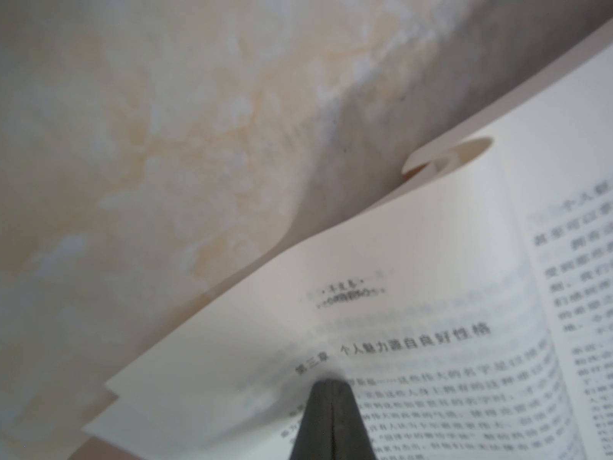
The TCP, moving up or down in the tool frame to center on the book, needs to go 4.4 centimetres up.
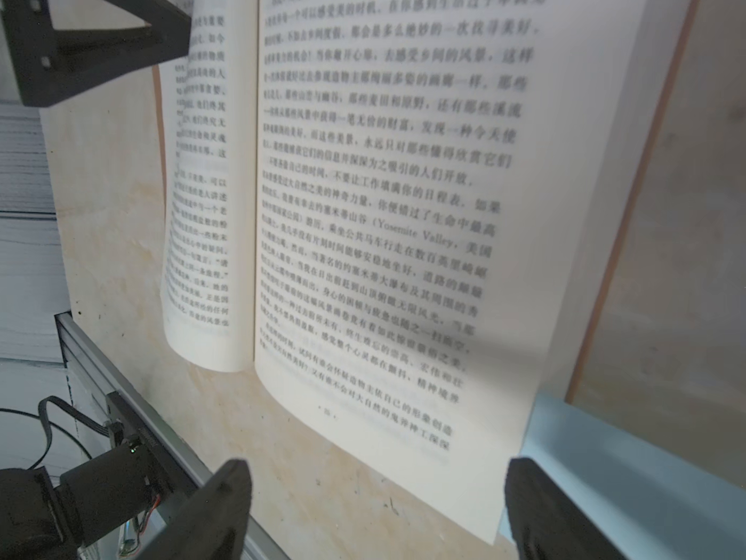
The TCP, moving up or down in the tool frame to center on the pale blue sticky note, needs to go 0.6 centimetres down.
